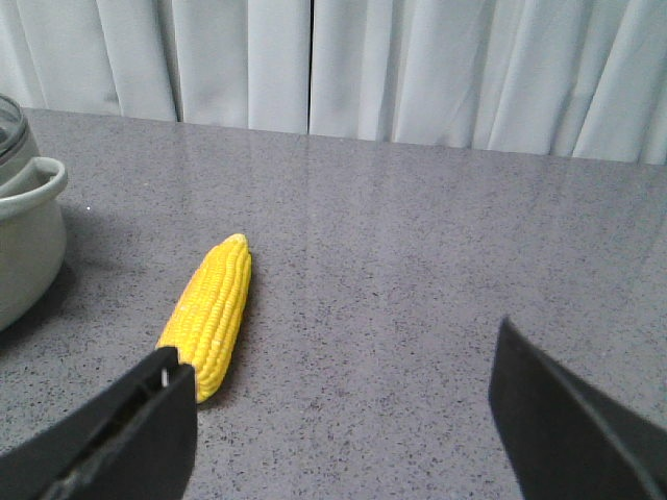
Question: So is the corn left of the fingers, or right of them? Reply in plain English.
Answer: For alignment with the corn, the direction of travel is left.

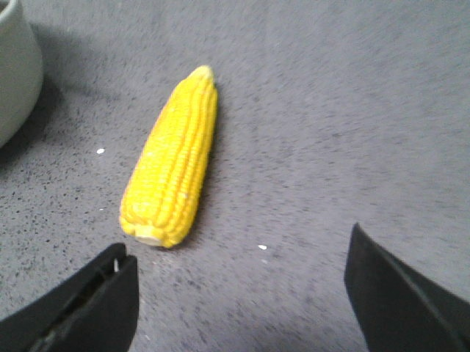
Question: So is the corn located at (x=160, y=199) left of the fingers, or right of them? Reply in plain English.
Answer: For alignment with the corn, the direction of travel is left.

